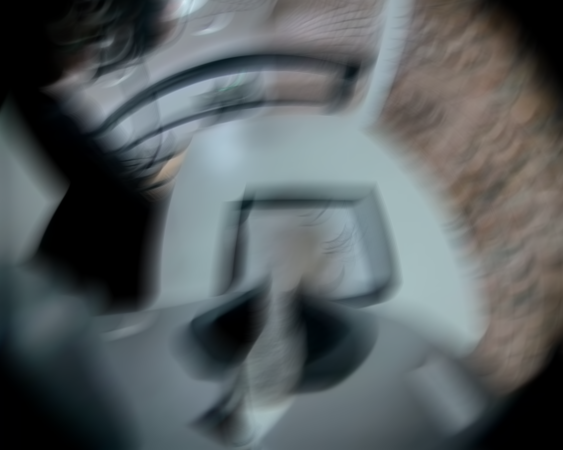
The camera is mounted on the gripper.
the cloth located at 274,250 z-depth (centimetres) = 12
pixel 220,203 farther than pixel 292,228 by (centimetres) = 6
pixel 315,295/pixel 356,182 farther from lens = pixel 356,182
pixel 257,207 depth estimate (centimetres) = 18
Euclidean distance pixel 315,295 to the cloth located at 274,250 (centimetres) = 5
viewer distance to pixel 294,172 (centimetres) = 21
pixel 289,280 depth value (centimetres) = 10
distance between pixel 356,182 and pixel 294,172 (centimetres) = 11
